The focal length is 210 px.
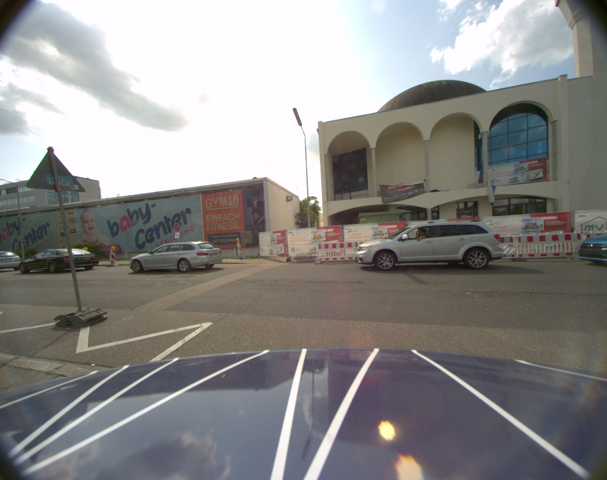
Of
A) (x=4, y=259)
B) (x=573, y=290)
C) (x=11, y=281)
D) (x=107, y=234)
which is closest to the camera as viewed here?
(x=573, y=290)

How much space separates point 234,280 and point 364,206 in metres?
14.3

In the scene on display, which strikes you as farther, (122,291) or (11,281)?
(11,281)

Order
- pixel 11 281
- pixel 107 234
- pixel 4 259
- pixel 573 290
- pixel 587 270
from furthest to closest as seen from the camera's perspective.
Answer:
pixel 107 234
pixel 4 259
pixel 11 281
pixel 587 270
pixel 573 290

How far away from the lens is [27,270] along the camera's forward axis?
13.3 metres

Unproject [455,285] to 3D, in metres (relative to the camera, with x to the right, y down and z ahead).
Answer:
(4.08, 1.17, 5.77)

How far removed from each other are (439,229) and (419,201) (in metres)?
12.0

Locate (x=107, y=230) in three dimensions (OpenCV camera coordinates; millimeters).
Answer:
(-24565, -1405, 26550)

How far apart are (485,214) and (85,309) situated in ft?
82.1

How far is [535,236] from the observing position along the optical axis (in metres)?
10.3

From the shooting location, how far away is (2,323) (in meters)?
4.99

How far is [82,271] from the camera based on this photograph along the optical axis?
44.9 ft

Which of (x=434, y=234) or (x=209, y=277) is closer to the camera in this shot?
(x=434, y=234)

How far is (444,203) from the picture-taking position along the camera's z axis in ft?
57.3

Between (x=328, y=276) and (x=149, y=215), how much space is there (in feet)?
84.2

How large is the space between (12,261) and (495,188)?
36263 millimetres

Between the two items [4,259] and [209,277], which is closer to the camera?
[209,277]

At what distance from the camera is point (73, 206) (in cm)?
2747

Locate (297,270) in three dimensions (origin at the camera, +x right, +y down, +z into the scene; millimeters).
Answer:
(-360, 1291, 9909)

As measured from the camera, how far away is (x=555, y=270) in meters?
7.17

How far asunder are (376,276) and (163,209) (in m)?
25.6

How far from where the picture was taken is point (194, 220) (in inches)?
922

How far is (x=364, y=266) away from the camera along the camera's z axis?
787cm
